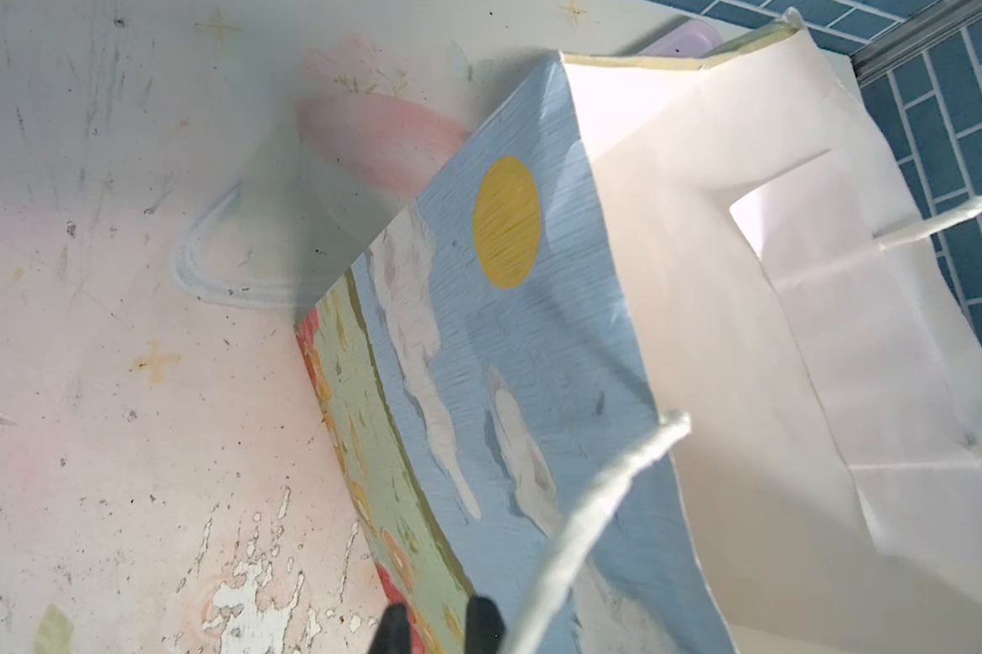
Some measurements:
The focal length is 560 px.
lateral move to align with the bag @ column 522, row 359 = Right: 1 inch.
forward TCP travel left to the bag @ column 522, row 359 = 3 inches.
